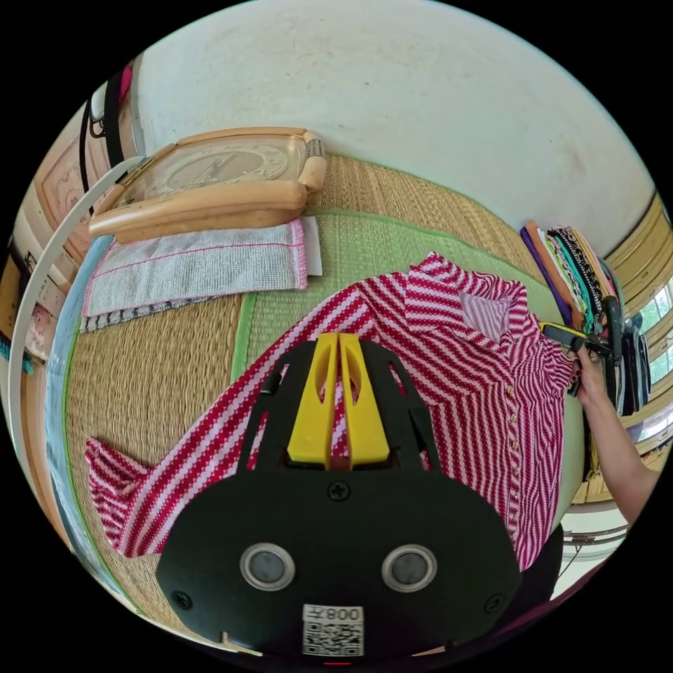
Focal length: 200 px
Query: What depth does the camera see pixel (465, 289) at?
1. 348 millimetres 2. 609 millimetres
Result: 1.
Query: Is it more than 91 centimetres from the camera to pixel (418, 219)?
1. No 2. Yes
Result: 1.
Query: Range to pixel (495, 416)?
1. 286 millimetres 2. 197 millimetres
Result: 1.
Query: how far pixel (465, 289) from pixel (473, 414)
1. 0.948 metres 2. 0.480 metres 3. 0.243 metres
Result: 3.
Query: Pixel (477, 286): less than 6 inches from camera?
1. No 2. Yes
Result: 1.
